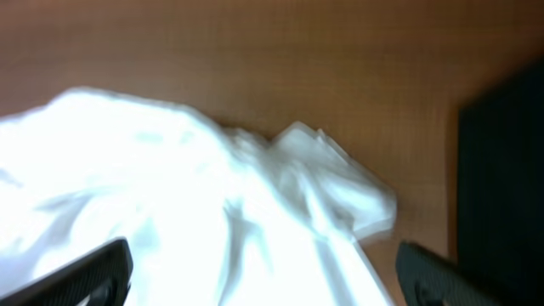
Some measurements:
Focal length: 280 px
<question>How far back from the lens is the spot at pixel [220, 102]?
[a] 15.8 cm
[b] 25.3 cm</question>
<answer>b</answer>
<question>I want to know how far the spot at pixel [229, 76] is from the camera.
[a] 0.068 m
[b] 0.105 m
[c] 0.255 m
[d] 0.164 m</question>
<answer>c</answer>
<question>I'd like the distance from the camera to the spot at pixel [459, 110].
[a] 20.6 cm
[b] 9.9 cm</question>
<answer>a</answer>
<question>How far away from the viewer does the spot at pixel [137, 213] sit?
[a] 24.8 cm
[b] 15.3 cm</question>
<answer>a</answer>
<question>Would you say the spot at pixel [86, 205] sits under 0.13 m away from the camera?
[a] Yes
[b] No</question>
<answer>b</answer>
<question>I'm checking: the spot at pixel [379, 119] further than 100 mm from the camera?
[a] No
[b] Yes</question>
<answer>b</answer>
